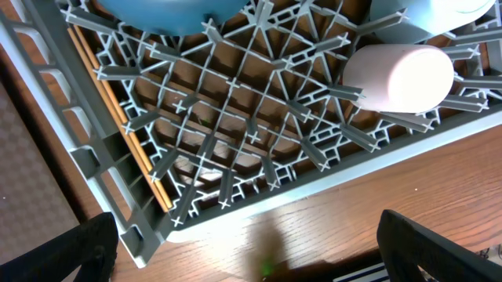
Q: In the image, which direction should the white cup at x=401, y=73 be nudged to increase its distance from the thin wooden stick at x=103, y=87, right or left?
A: Right.
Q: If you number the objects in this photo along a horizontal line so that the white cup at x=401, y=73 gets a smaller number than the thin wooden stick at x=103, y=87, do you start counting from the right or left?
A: Right.
